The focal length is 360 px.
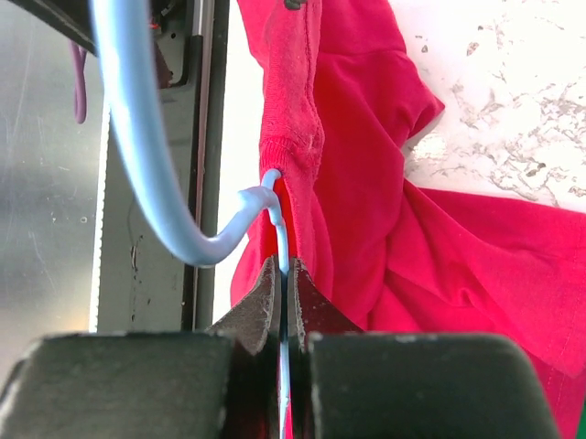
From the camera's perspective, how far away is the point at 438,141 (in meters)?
0.273

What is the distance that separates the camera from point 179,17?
362 millimetres

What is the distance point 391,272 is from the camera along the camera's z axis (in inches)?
10.56

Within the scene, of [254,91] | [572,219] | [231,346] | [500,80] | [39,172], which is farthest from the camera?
[39,172]

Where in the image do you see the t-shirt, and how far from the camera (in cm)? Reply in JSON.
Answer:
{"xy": [366, 183], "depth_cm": 25.4}

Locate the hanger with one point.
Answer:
(146, 155)

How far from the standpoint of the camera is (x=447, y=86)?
0.893ft

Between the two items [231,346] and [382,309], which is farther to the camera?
[382,309]

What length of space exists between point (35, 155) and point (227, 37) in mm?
296

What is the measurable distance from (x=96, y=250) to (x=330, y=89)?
1.031ft

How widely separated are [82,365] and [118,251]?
0.393m

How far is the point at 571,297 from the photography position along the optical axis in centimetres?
22.2

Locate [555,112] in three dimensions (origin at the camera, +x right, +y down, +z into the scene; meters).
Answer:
(0.182, -0.075, 0.245)

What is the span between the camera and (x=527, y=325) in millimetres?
222

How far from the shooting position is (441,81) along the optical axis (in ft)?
0.898

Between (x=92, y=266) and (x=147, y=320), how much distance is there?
0.098 metres

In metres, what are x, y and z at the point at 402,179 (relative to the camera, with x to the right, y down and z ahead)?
(0.080, -0.029, 0.259)

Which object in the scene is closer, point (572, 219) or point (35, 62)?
point (572, 219)

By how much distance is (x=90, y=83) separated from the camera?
417 millimetres
